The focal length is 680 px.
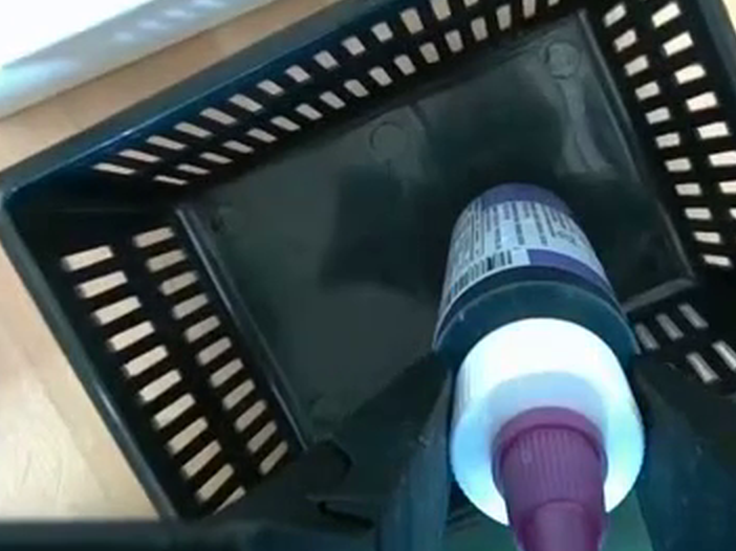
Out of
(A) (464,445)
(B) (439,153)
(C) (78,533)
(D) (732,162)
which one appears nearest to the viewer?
(C) (78,533)

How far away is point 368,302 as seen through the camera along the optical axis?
0.657ft

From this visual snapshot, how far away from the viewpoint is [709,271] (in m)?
0.171

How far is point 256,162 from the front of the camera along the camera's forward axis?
0.196 m

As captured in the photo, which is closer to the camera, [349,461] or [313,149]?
[349,461]

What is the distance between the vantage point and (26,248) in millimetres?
158

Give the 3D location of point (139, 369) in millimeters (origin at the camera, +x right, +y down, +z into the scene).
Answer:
(-57, 24, 186)

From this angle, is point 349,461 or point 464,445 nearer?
point 349,461

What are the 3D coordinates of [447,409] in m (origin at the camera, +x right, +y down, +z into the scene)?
(0.011, 0.018, 0.091)

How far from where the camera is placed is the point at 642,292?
0.184 meters

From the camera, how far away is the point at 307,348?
0.676 feet

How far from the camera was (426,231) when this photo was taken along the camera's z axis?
19.4cm

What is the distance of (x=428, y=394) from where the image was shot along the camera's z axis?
88 mm

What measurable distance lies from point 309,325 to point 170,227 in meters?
0.047

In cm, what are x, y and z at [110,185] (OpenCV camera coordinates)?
(-5.9, -2.1, 17.1)

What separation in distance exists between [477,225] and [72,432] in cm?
15.0

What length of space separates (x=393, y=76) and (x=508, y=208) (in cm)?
5.3

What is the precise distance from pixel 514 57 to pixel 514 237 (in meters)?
0.079

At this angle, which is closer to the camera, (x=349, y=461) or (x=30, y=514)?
(x=349, y=461)

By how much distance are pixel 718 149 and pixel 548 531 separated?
104 mm

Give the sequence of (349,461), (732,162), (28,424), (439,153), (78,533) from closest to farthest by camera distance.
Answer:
(78,533) → (349,461) → (732,162) → (439,153) → (28,424)

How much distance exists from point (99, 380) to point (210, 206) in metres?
0.061

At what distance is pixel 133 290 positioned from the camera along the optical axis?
17.8cm
